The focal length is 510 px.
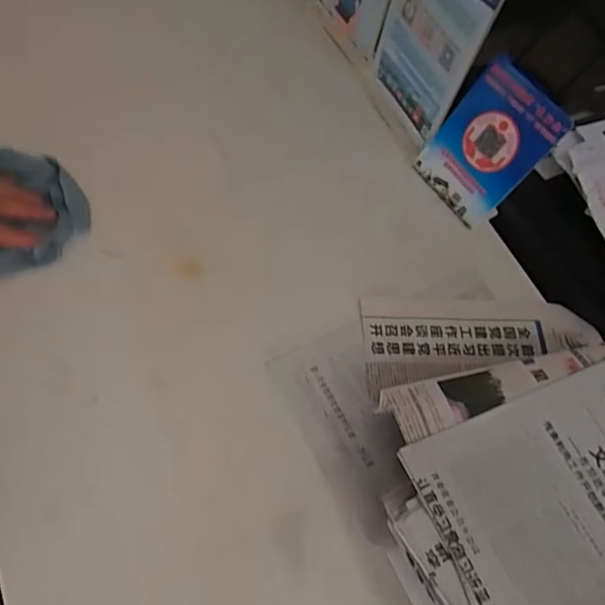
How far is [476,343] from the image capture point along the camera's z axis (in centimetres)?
55.4

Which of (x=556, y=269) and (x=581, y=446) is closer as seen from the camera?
(x=581, y=446)

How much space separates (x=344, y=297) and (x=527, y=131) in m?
0.267

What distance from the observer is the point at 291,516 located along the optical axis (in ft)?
1.464

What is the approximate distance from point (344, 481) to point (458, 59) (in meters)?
0.459

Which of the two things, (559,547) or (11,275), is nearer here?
(559,547)

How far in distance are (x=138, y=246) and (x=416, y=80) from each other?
1.284 feet

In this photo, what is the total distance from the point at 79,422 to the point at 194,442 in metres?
0.106

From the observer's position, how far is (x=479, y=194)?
60.6 centimetres

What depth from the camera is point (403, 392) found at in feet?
1.463

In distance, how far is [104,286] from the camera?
516 millimetres

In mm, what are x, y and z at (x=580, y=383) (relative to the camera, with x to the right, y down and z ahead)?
(256, 74, 467)

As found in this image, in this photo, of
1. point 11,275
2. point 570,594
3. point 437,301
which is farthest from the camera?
point 437,301

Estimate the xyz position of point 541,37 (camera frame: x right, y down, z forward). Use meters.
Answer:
(0.773, -0.855, 1.643)

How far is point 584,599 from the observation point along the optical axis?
1.212 feet

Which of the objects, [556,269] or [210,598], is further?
[556,269]

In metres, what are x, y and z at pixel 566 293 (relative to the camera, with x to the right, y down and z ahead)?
(0.300, -0.010, 0.578)

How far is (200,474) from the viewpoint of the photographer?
46.3 centimetres

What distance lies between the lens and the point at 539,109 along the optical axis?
0.532 m

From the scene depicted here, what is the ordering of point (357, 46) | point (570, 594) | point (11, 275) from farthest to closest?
point (357, 46) → point (11, 275) → point (570, 594)

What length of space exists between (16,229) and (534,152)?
1.800 ft

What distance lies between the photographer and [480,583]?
1.194ft
